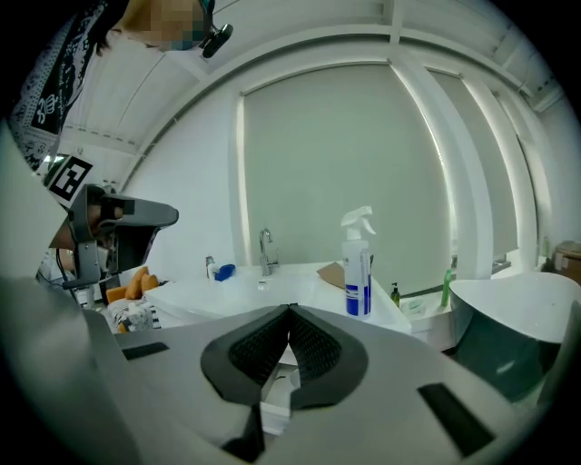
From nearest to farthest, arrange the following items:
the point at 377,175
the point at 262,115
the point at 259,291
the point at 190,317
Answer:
the point at 190,317 < the point at 259,291 < the point at 377,175 < the point at 262,115

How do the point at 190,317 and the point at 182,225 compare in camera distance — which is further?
the point at 182,225

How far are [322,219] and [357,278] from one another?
2.105ft

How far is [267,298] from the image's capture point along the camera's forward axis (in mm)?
595

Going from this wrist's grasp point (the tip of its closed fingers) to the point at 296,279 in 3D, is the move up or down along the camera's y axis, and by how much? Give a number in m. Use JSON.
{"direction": "down", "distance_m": 0.159}

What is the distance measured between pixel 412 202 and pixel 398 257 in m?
0.37

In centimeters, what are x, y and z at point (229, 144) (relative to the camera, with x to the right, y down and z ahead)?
(-48.0, -71.0, 89.0)

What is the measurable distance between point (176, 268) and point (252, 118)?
5.308ft

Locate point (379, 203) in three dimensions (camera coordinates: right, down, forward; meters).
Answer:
(0.564, -0.203, 0.759)

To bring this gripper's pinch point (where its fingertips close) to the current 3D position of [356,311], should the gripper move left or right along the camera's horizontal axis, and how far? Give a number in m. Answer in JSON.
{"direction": "right", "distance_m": 0.152}

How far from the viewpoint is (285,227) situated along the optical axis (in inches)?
37.05

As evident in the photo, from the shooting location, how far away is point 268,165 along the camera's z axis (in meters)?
0.97

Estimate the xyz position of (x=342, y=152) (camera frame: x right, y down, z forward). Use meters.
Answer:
(0.355, -0.573, 0.810)

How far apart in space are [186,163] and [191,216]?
56.3 centimetres

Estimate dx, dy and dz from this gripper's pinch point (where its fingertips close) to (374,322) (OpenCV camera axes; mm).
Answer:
(179, 126, 119)

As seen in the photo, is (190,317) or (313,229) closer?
(190,317)

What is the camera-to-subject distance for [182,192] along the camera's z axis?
1045 mm

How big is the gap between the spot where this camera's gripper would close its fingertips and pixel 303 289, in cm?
51.8

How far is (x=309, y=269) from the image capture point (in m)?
0.68

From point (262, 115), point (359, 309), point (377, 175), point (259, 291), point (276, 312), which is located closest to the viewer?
point (276, 312)

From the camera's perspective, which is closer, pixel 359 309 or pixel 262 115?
pixel 359 309

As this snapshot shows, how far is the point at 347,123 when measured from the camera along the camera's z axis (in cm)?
78.6

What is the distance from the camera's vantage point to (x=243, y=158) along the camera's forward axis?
3.380 feet

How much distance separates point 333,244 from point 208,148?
4.200ft

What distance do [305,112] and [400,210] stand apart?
1029mm

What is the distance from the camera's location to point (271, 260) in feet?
2.43

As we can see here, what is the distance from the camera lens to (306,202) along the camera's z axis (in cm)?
89.4
